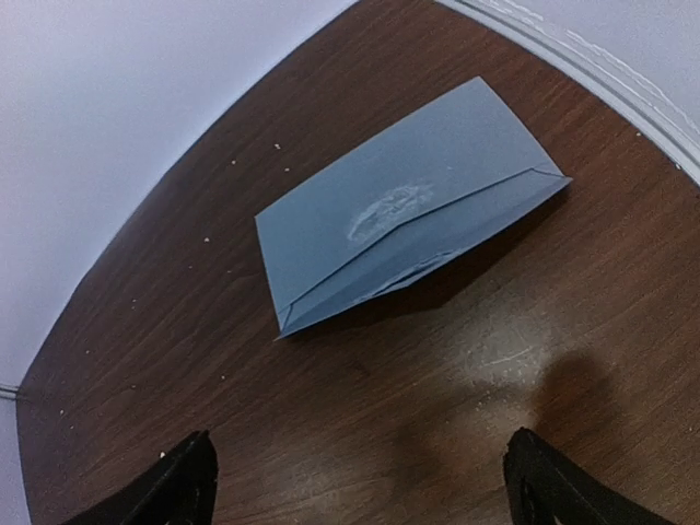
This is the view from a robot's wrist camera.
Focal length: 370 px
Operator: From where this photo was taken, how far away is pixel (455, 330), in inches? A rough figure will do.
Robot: 8 inches
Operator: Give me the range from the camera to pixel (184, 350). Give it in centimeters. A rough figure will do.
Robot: 31 centimeters
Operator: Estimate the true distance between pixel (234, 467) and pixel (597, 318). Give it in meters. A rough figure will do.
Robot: 0.27 meters
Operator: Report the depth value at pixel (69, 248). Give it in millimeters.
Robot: 463 millimeters
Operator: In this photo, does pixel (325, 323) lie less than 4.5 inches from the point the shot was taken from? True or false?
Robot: false
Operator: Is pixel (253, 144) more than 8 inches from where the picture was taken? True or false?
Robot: true
